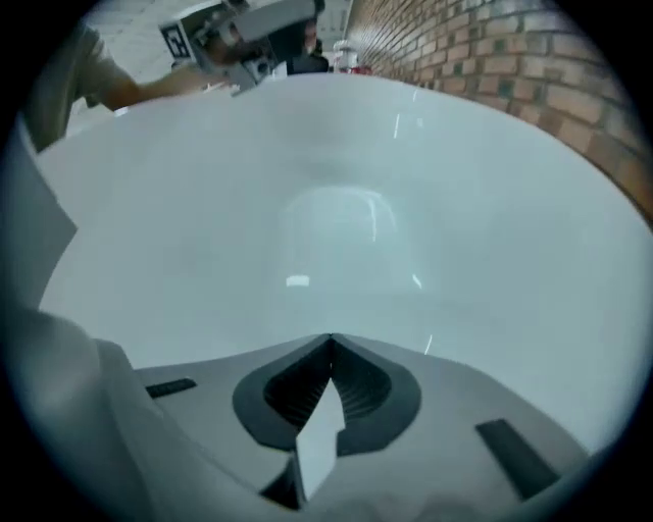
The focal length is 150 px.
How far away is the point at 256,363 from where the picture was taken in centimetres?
6.1

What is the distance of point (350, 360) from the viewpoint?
0.082 meters

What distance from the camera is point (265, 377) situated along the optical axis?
5.4 cm

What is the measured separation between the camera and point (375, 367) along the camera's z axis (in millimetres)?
64

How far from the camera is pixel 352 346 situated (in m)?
0.087

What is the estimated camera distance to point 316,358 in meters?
0.085

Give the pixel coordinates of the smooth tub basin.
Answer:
[338,223]
